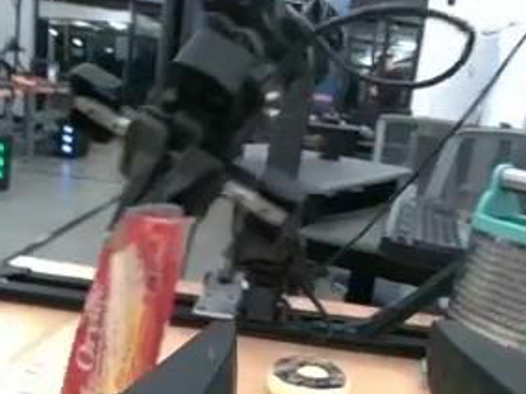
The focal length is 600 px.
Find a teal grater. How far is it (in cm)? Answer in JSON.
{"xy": [519, 243], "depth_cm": 59.8}
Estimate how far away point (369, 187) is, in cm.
131.0
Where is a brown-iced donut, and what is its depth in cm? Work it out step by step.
Position in the image: (304, 380)
Edge pixels: (267, 383), (349, 383)
Apparent size = 349 − 267 = 82 px
Real size ≈ 8.1 cm
Depth = focal length × real size / apparent size = 600 × 8.1 / 82 = 59.3 cm
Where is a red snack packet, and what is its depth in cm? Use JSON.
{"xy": [132, 293], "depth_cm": 33.6}
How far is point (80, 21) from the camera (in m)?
5.391
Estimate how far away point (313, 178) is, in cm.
121.1
